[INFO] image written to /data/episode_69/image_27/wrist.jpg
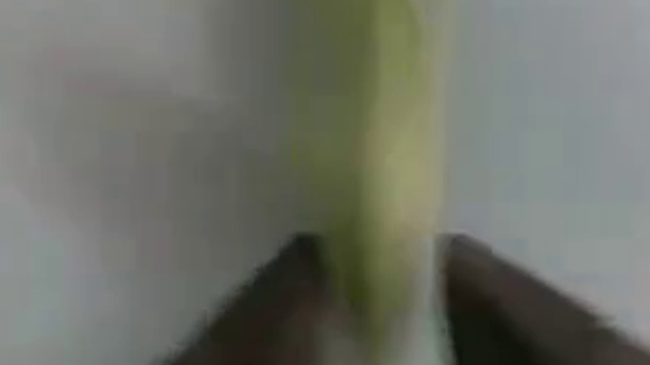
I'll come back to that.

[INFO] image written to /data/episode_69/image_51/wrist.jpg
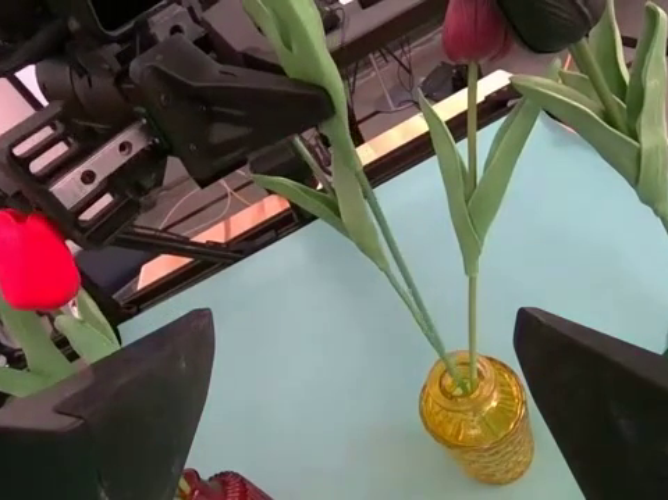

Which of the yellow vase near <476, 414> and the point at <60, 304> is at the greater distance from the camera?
The yellow vase near <476, 414>

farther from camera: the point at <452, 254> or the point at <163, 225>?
The point at <163, 225>

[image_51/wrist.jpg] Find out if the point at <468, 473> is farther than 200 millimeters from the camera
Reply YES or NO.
YES

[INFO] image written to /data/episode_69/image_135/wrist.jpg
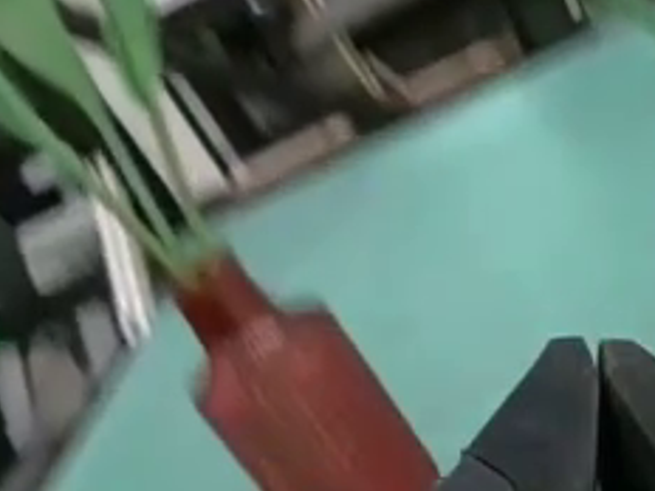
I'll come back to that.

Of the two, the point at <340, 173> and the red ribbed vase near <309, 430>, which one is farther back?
The point at <340, 173>

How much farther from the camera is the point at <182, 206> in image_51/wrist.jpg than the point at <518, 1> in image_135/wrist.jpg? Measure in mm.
2519 millimeters

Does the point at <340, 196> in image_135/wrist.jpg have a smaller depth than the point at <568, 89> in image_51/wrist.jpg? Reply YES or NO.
NO

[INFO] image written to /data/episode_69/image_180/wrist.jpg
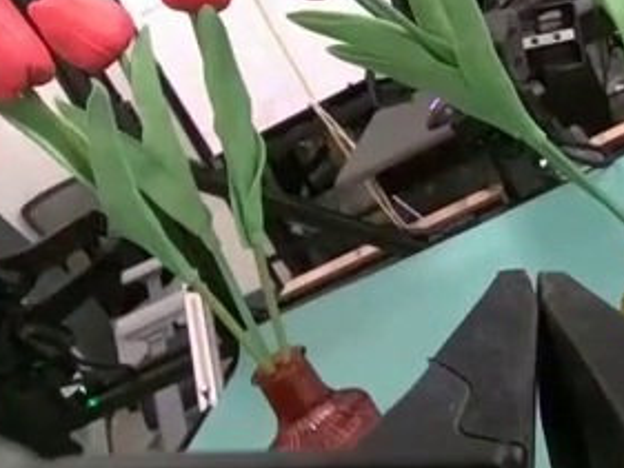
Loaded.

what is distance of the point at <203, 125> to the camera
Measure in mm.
3585 millimeters

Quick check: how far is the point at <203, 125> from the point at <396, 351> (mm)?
3087 millimeters

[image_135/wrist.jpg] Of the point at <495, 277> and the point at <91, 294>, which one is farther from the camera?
The point at <91, 294>

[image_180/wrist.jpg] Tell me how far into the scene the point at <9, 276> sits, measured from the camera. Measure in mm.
892 millimeters

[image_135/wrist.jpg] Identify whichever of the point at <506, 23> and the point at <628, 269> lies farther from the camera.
The point at <506, 23>

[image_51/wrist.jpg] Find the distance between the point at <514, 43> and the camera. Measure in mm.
170 millimeters

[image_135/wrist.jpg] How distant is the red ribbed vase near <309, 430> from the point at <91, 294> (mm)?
548 millimeters

